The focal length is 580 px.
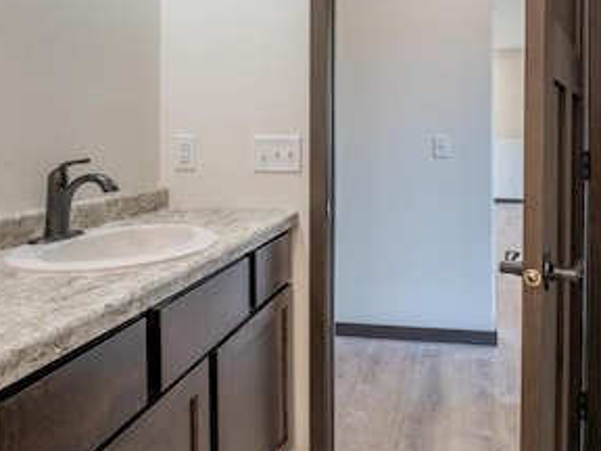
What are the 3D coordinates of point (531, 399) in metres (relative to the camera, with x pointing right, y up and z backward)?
(0.38, -0.28, -0.96)

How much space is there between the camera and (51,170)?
1.62m

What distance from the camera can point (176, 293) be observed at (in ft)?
3.96

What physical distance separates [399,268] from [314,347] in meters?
1.25

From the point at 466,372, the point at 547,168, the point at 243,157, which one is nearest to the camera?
the point at 547,168

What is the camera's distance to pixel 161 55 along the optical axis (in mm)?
2013

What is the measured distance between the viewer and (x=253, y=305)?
1.66 m

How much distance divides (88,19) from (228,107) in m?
0.50

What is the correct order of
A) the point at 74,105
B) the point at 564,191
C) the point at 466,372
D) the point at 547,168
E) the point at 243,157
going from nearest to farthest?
1. the point at 547,168
2. the point at 564,191
3. the point at 74,105
4. the point at 243,157
5. the point at 466,372

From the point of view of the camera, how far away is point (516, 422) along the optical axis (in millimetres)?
2335

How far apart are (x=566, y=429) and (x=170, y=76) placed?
5.35ft

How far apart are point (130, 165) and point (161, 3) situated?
584 mm

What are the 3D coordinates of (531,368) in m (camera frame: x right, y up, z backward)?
(0.39, -0.23, -0.96)

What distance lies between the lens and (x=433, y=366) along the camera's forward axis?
287 centimetres

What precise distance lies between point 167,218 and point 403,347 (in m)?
1.69

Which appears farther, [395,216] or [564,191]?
[395,216]

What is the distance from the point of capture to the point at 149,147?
2008 millimetres

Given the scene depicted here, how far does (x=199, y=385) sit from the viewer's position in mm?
1359

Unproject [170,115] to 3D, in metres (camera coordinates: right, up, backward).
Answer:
(-0.45, 0.39, -2.04)

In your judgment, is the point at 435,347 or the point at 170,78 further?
the point at 435,347

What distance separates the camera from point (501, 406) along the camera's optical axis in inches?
96.6

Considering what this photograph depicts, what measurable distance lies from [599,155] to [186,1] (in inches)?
57.1

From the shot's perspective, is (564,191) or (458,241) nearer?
(564,191)
